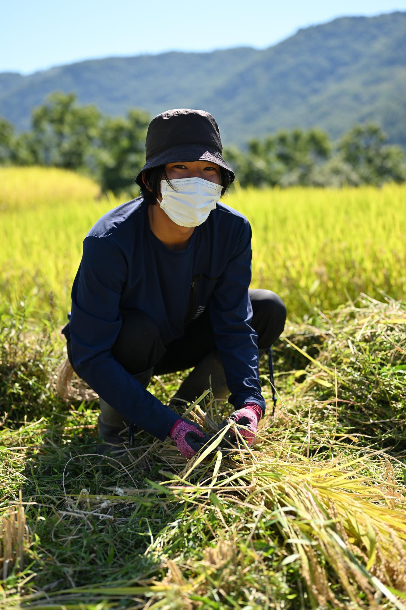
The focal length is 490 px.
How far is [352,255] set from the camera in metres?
3.24

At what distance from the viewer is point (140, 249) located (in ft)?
5.56

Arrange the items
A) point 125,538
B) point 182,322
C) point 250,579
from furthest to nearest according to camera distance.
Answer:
point 182,322 → point 125,538 → point 250,579

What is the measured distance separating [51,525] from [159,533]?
32 centimetres

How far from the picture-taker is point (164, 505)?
1.38 metres

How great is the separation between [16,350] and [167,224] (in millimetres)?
1040

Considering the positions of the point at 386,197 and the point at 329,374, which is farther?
the point at 386,197

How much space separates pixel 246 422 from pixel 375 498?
0.44 metres

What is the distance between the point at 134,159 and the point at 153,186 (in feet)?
54.2

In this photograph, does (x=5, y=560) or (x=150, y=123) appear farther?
(x=150, y=123)

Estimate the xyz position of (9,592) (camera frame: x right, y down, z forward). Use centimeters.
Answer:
(-44, 65, 112)

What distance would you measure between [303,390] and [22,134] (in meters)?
34.8

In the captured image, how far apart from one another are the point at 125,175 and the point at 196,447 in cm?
1636

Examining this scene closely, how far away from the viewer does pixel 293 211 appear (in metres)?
5.23

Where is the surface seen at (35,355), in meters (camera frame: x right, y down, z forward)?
(-0.79, 0.24, 2.31)

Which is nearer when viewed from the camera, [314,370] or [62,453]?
[62,453]

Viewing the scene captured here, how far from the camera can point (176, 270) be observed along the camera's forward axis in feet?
5.83

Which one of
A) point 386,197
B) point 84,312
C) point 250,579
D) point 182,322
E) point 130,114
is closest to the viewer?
point 250,579

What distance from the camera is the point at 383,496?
1336mm

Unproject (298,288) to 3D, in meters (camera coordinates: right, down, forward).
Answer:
(0.60, -0.10, 3.06)

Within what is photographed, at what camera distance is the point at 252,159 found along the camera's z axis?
30859 mm

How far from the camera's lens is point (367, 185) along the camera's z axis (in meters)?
8.62

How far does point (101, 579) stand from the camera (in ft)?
3.84
